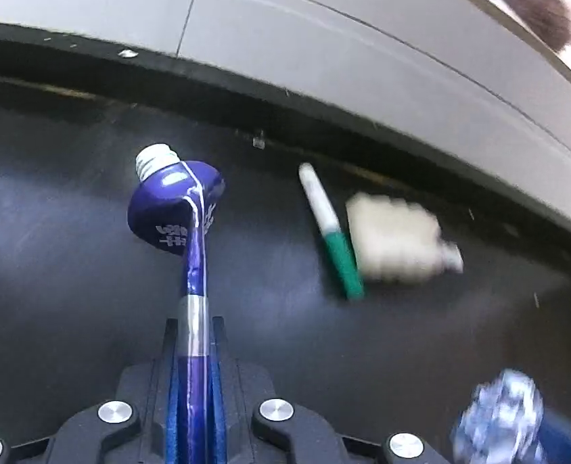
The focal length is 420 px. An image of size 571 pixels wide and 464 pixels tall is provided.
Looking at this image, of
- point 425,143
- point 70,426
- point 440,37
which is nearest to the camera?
point 70,426

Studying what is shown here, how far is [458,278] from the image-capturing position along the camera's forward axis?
0.331 m

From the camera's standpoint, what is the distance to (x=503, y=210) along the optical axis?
1.274 ft

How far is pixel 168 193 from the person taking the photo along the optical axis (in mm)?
110

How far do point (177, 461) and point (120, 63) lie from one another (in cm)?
24.8

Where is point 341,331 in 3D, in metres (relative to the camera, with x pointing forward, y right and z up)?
(0.260, 0.038, -0.063)

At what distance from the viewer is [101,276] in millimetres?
209

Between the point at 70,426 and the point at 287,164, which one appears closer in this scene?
the point at 70,426

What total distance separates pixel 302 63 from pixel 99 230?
0.568 ft

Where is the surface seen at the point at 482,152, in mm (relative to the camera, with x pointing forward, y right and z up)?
(343, 181, 69)

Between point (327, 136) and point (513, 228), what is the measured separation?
9.88 inches

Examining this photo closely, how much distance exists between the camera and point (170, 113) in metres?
0.281

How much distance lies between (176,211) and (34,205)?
0.149 m

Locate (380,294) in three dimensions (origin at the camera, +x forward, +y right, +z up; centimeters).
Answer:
(28.7, 6.8, -4.3)

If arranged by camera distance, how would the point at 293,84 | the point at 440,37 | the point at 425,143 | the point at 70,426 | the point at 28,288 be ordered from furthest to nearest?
the point at 425,143
the point at 293,84
the point at 440,37
the point at 28,288
the point at 70,426

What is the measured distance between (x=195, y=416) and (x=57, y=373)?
0.442 ft

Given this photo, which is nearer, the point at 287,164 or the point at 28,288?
the point at 28,288

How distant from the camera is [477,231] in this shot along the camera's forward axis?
0.372 m

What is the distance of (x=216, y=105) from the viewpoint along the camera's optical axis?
278mm

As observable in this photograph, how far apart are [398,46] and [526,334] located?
0.283 m

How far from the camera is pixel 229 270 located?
0.245 m

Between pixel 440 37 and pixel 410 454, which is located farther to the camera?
pixel 440 37

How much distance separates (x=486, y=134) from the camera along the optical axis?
32.5cm
